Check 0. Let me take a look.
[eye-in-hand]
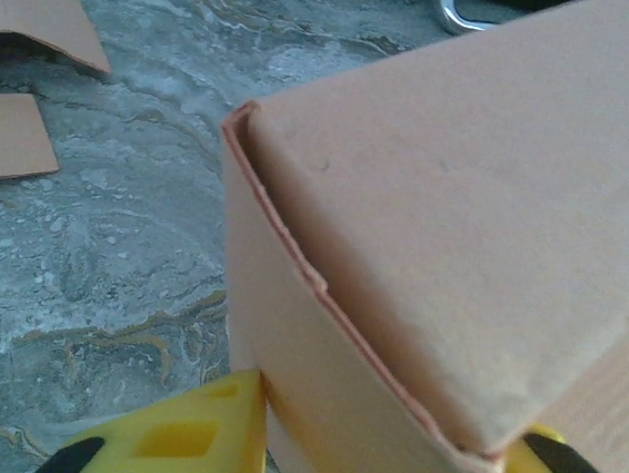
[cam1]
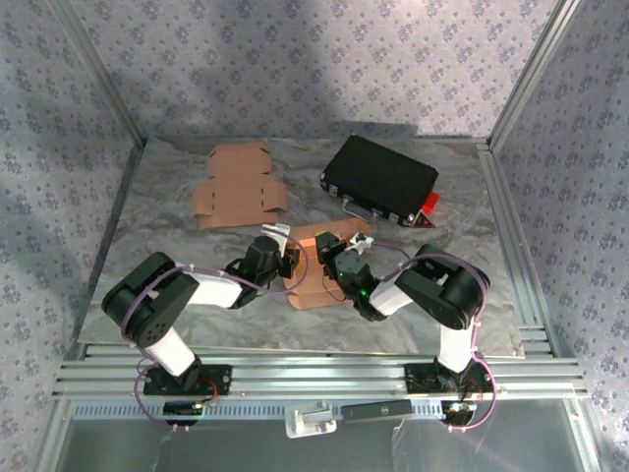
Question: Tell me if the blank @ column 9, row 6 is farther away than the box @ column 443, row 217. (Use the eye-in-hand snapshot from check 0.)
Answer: Yes.

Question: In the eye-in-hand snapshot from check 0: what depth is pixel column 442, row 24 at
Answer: 228mm.

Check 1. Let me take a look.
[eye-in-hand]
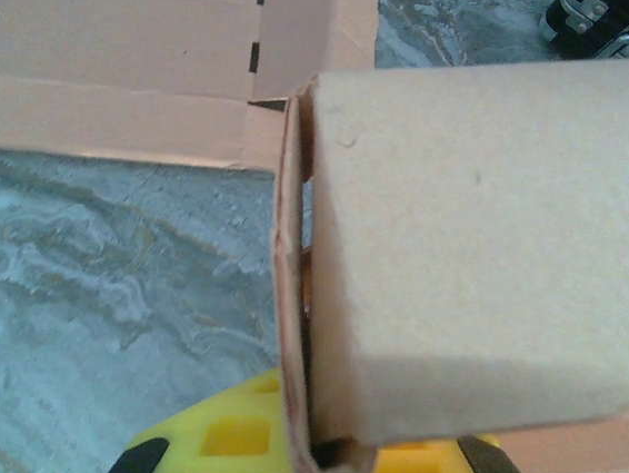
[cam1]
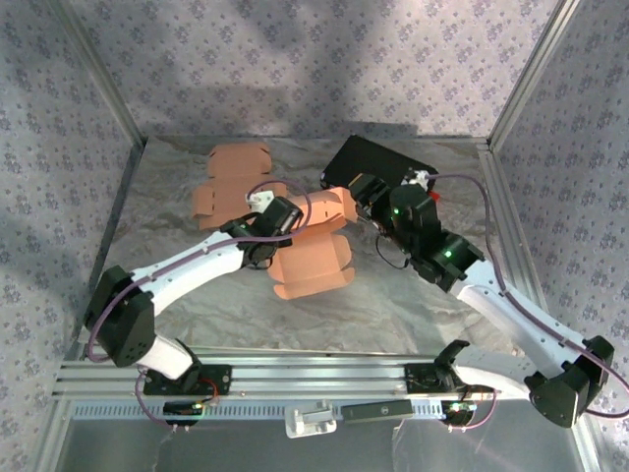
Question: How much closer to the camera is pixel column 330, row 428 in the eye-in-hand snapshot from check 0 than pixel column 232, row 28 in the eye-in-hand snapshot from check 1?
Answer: 172mm.

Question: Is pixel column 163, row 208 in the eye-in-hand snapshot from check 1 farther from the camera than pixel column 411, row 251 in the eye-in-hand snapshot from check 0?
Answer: Yes.

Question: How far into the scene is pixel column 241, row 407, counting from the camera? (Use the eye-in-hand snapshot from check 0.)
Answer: 72mm.

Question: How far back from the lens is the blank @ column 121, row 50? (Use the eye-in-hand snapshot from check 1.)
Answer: 236mm.

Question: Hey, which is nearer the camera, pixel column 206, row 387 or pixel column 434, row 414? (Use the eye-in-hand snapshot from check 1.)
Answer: Pixel column 434, row 414.

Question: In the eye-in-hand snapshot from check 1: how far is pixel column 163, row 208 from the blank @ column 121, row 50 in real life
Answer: 91mm.

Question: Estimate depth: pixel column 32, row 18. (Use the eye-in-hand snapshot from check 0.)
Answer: 150mm.

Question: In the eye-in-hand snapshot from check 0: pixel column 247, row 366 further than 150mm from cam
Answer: No.

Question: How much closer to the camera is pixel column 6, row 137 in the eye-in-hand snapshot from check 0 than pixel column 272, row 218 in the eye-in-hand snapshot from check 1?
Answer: 95mm.

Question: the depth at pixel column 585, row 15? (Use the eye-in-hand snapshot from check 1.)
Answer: 248mm.

